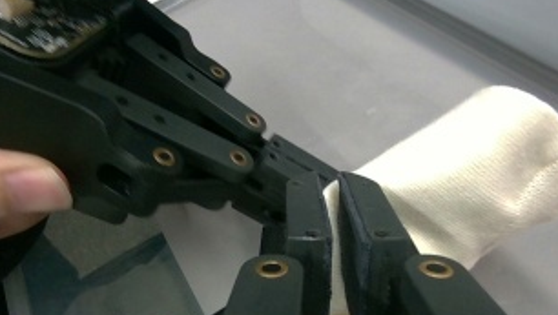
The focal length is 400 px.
Pixel (361, 135) lies at roughly 6.8 in from the camera.
The range from the camera to pixel (113, 86) is 4.2 in.
Between pixel (267, 284) and pixel (68, 71), the one that comes first in depth is pixel (267, 284).
Relative to the camera, pixel (139, 277) sits at a depth of 6.1 in.
From where the picture was taken, pixel (170, 279) is about 6.0 in away.
The segment joining pixel (68, 71) and pixel (113, 86) has a length of 0.4 in.
